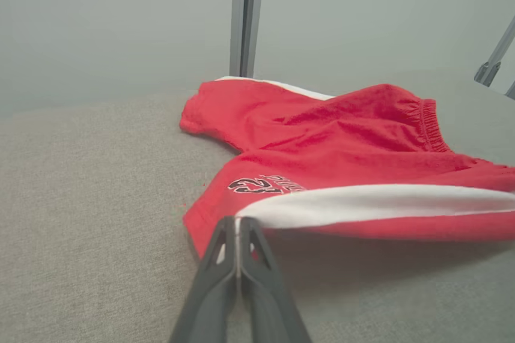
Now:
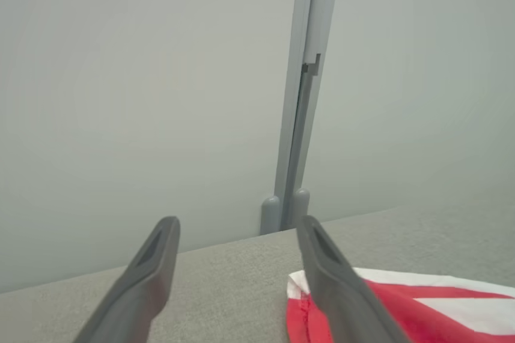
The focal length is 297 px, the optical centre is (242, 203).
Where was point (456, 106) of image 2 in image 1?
[390, 9]
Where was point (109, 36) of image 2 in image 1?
out of view
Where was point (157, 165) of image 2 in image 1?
[132, 49]
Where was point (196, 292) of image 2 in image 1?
[150, 102]
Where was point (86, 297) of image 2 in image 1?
[88, 104]
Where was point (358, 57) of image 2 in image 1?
out of view
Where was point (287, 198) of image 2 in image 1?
hidden
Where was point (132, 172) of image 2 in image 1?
[113, 53]
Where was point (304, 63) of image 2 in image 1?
out of view
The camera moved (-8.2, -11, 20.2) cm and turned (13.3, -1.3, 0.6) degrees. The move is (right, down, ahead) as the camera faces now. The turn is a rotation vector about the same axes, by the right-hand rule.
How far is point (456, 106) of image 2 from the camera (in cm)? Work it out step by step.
Match in image 1: (390, 9)
Lens distortion: too large to triangulate
Estimated depth ≈ 67.0 cm
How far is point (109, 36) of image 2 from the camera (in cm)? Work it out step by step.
Match in image 1: out of view, so can't triangulate
Estimated depth ≈ 36.9 cm
